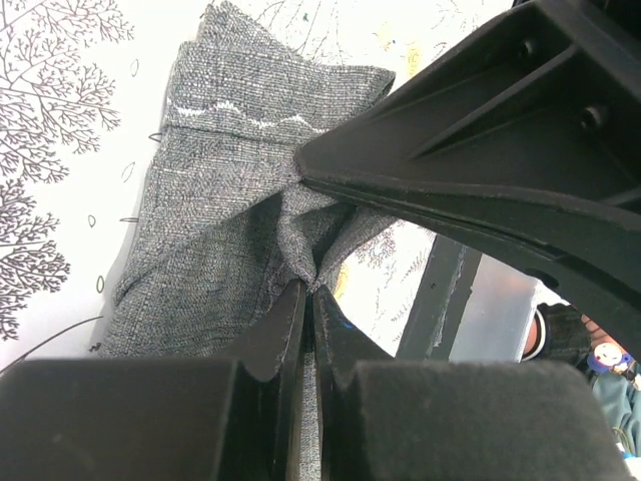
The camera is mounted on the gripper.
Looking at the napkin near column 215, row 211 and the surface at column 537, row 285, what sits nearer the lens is the napkin near column 215, row 211.
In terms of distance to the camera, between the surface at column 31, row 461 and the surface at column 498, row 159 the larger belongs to the surface at column 498, row 159.
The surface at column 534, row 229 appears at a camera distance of 94mm.
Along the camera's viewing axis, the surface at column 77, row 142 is 116mm out.
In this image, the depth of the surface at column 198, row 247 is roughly 132mm.
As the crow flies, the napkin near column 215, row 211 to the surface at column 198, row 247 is 17mm.
